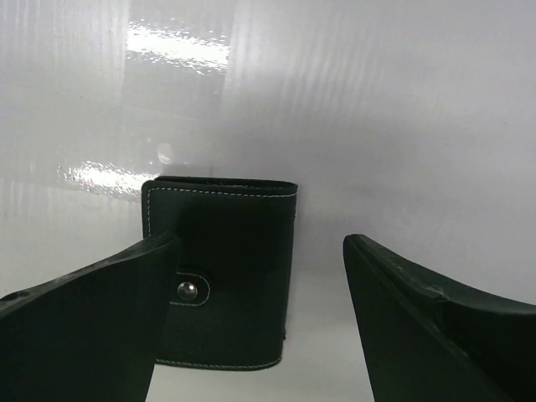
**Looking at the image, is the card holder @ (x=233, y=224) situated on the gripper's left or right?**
I'd say left.

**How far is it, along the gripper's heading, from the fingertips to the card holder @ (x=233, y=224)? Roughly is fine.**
About 1 cm along the axis.

